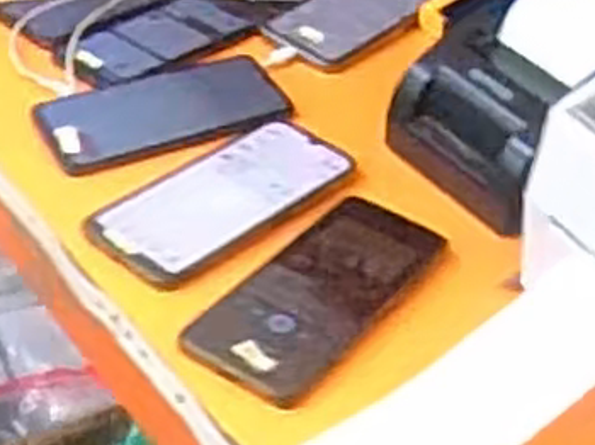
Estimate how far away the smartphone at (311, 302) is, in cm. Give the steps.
Edges: (227, 378), (402, 217)
True size across the line of sight ≈ 13.9 cm
Size in the image = sqrt((402 - 227)^2 + (378 - 217)^2) = 238 px
Focal length ≈ 1150 px
Depth = focal length * true size / size in the image = 1150 * 13.9 / 238 = 67.2 cm
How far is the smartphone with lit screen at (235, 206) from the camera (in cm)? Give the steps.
Edges: (119, 262), (336, 148)
True size across the line of sight ≈ 15.5 cm
Size in the image = sqrt((336 - 119)^2 + (262 - 148)^2) = 245 px
Depth = focal length * true size / size in the image = 1150 * 15.5 / 245 = 72.8 cm
